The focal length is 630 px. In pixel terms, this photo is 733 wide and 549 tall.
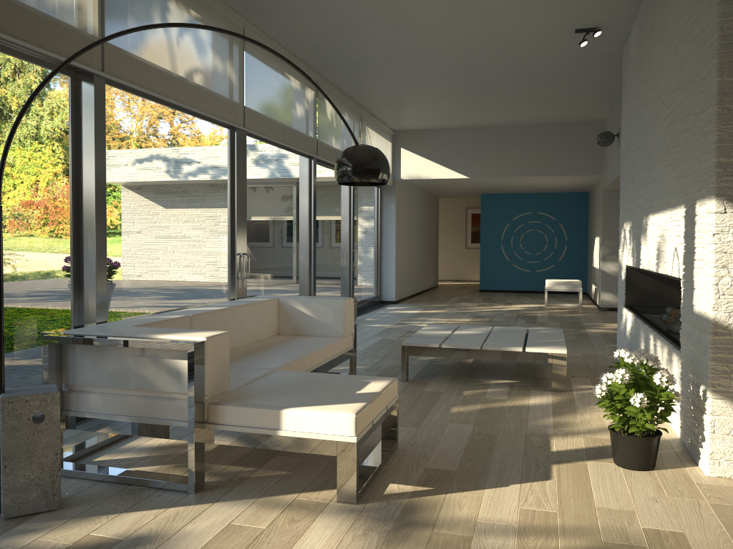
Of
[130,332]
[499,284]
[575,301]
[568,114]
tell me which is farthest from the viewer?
[499,284]

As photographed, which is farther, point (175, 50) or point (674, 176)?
point (175, 50)

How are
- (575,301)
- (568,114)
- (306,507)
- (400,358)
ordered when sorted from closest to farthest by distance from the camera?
(306,507), (400,358), (568,114), (575,301)

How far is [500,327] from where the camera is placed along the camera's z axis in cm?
580

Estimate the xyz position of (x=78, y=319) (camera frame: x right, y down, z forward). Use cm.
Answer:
(-176, 32, 388)

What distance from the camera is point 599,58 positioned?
22.1 feet

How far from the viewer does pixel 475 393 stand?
4.53 m

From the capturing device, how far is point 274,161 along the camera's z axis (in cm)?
646

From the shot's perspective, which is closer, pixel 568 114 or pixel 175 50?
pixel 175 50

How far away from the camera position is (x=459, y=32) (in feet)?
19.5

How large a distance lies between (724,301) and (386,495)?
5.76 feet

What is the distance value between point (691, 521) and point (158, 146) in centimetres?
389

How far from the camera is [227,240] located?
553 centimetres

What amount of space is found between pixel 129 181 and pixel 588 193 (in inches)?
446

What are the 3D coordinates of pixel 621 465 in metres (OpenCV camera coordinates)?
(1.22, 0.95, 3.03)

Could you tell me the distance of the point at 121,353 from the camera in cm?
286

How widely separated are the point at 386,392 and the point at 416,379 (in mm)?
1941

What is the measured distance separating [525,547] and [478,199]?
16.2 m

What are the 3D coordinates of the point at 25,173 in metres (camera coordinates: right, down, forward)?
(-1.87, -0.51, 3.48)

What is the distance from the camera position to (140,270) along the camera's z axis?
434 cm

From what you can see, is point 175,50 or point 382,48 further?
point 382,48

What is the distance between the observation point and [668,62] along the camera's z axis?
4.02m

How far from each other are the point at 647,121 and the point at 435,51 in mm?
2508
